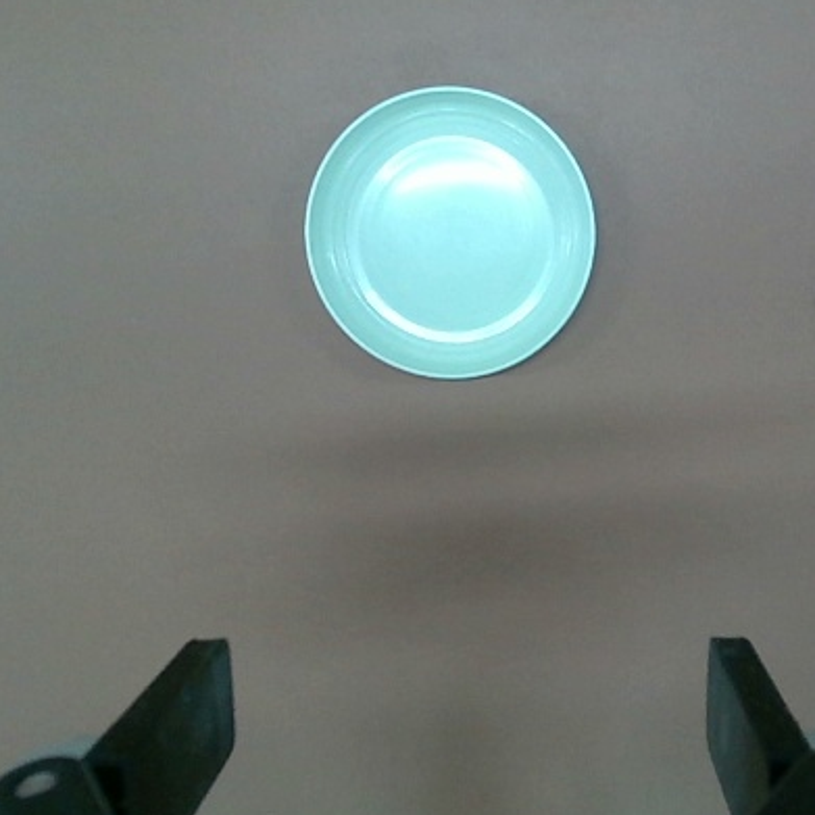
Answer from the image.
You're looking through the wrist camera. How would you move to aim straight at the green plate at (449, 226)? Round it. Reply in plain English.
Just 0.04 metres to the left and 0.11 metres up.
